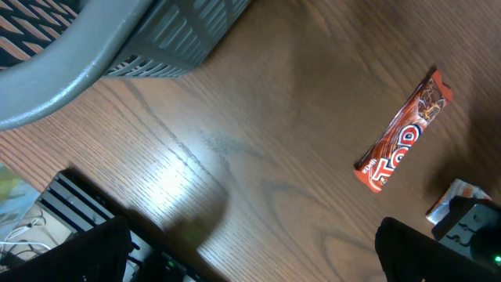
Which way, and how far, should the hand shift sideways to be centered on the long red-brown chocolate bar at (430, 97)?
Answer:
9.8 inches right.
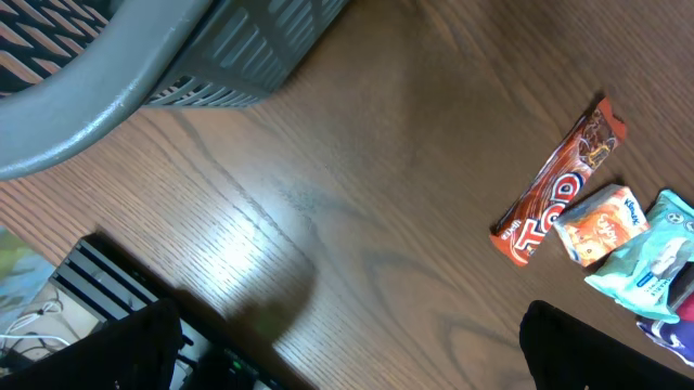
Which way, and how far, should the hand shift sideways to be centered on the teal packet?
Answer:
10.8 inches right.
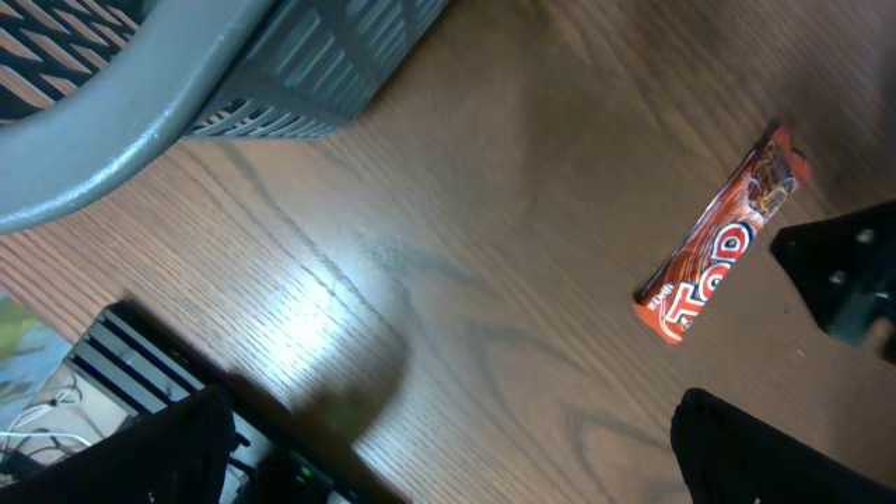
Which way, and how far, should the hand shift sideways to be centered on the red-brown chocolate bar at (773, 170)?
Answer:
9.7 inches right.
